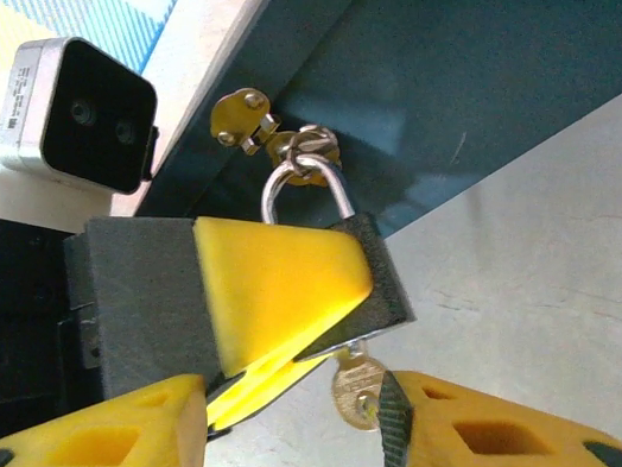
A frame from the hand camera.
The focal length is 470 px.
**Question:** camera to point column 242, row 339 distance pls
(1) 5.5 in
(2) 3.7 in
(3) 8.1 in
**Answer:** 2

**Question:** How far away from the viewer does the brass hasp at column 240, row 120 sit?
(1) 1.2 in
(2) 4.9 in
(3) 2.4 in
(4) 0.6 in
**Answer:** 2

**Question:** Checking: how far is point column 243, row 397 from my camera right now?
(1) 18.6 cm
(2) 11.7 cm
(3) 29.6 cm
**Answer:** 2

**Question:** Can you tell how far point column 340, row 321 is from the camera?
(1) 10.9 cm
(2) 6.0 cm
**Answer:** 1

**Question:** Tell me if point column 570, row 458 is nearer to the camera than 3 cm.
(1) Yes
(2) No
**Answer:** 2

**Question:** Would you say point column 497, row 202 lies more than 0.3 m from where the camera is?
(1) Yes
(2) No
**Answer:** 2

